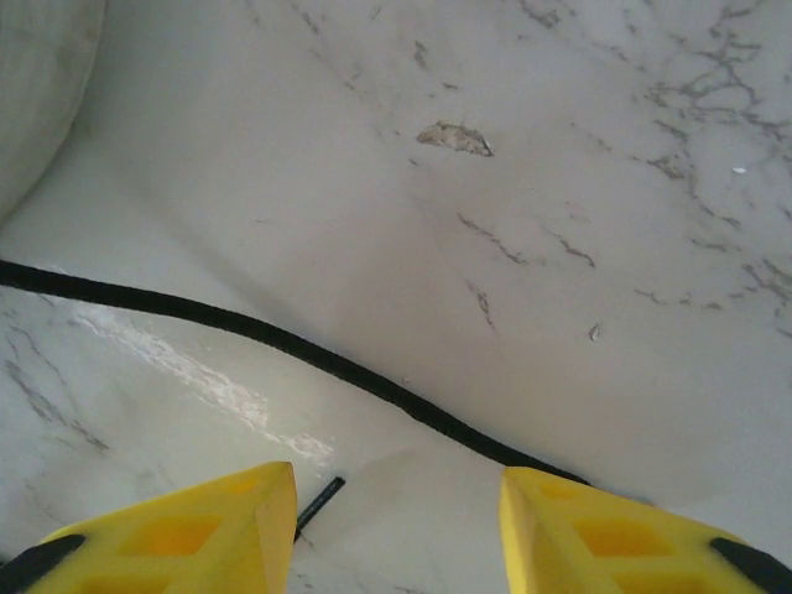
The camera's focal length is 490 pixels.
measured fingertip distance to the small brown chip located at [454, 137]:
3 inches
